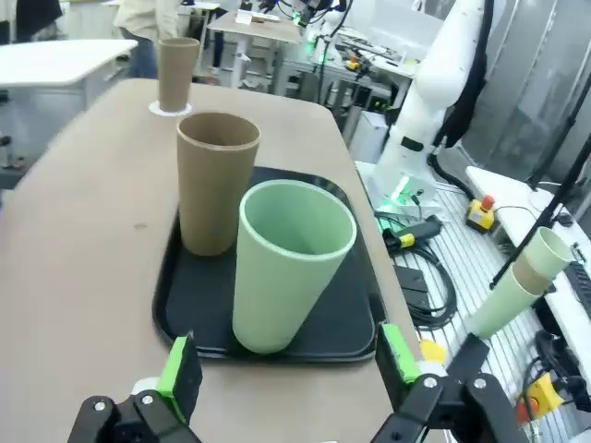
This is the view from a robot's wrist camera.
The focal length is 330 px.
- the mint cup @ x=291, y=263 camera distance: 20.9 cm
- sensor-to-brown cup @ x=214, y=180 distance: 30.6 cm
- depth reading for point x=560, y=288: 66.2 cm
- distant one of point x=22, y=151, point x=562, y=155: Point x=562, y=155
- camera range to point x=384, y=271: 44.9 cm
- d(the brown cup @ x=214, y=180, the mint cup @ x=291, y=263): 13.7 cm
- estimated 3D distance, point x=423, y=172 to point x=562, y=155: 206.2 cm
